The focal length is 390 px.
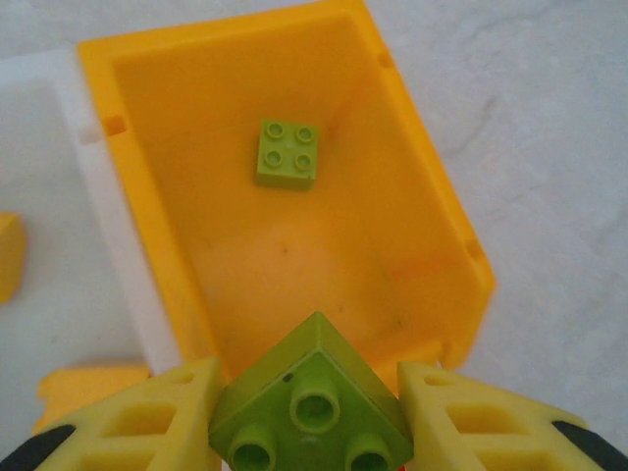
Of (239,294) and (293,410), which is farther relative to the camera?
(239,294)

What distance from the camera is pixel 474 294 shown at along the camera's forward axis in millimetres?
155

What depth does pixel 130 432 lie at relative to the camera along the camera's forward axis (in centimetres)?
6.5

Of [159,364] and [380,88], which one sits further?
[380,88]

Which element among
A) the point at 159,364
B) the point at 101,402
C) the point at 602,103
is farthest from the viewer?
the point at 602,103

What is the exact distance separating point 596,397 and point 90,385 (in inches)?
11.37

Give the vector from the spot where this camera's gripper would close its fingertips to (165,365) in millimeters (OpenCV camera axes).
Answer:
(-46, 6, 29)

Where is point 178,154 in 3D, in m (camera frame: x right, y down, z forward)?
(-0.069, -0.044, 0.205)

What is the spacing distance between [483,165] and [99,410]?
0.257m

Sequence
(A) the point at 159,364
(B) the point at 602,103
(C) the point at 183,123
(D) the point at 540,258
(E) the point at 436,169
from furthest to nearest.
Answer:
(B) the point at 602,103, (D) the point at 540,258, (C) the point at 183,123, (E) the point at 436,169, (A) the point at 159,364

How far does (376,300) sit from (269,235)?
0.231ft

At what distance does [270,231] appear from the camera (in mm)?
213

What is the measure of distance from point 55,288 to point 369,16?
194 millimetres

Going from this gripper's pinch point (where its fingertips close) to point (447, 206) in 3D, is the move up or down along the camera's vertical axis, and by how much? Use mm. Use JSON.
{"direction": "up", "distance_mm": 47}

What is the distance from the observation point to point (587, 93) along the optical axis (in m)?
0.289

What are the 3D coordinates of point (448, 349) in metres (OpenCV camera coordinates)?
(0.065, 0.053, 0.178)

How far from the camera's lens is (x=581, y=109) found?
285 mm

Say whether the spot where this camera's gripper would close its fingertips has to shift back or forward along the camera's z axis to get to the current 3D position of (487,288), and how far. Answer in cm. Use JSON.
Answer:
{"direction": "forward", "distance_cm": 6.0}

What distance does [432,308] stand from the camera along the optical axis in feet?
0.614

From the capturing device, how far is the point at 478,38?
0.276m

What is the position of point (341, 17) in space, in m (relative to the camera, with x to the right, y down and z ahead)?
(0.014, -0.093, 0.163)

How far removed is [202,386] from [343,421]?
0.093 feet

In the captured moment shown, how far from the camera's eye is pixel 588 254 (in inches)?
10.32

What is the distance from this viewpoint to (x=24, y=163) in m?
0.169

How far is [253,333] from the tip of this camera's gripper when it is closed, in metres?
0.113

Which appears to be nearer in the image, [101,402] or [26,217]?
[101,402]

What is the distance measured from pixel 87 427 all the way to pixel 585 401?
28.6cm
